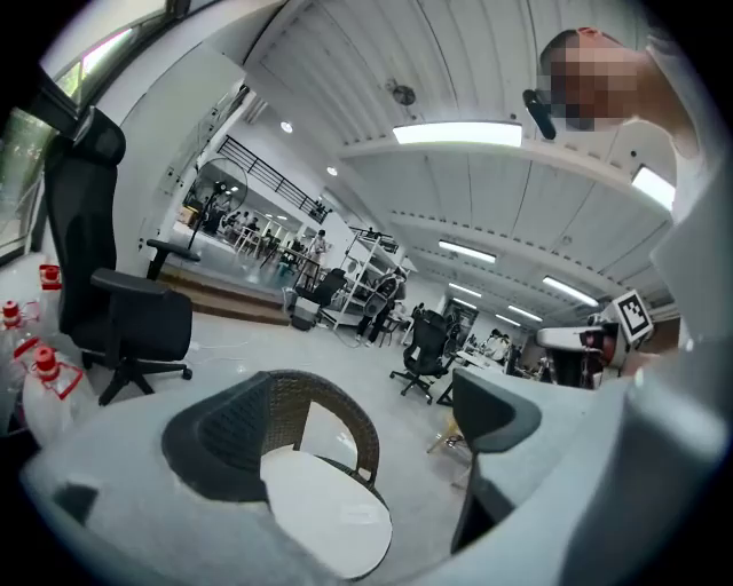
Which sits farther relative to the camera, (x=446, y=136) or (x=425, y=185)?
(x=425, y=185)

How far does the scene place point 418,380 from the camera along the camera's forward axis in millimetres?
2115

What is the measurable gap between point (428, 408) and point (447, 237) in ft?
11.010

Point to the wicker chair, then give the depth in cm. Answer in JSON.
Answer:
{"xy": [344, 418], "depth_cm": 49.4}

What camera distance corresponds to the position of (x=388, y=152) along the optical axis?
2125 millimetres

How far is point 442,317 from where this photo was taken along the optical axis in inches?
73.62

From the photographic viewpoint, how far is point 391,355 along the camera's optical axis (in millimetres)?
3230

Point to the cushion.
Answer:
[328, 514]

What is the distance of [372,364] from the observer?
2.414 metres

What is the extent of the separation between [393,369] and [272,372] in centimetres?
254.6

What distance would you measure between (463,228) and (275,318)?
354.7 cm

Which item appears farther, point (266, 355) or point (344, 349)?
point (344, 349)

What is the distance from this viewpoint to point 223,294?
1747 millimetres

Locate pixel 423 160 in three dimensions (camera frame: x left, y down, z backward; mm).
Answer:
(-772, -1746, -1981)

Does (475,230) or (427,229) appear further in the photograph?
(427,229)

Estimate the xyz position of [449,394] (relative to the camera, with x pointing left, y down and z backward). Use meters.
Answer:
(-1.279, 1.649, -2.264)

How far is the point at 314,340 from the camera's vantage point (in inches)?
89.40

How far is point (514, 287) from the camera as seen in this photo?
12.509ft

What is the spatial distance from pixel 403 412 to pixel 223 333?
1.914m
